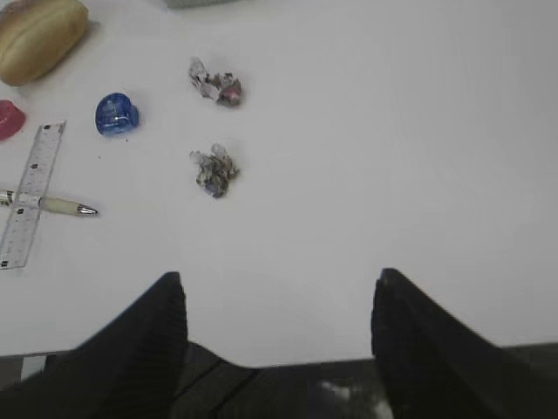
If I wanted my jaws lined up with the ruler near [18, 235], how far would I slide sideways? Probably 22.4 centimeters to the left.
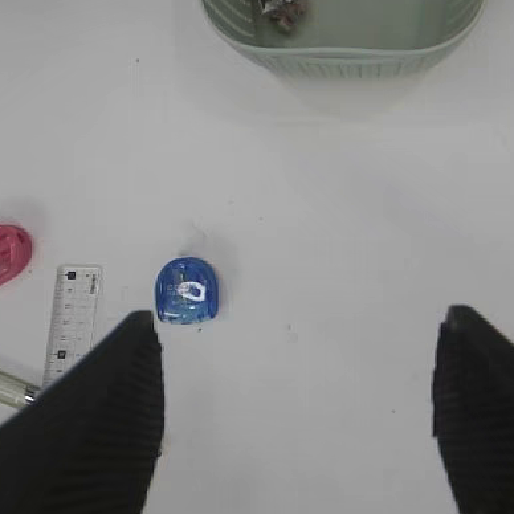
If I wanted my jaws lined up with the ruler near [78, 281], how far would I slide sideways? Probably 13.6 centimeters to the left.
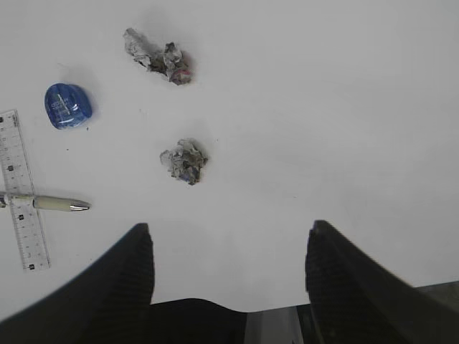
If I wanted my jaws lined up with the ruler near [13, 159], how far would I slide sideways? Probably 21.2 centimeters to the left.
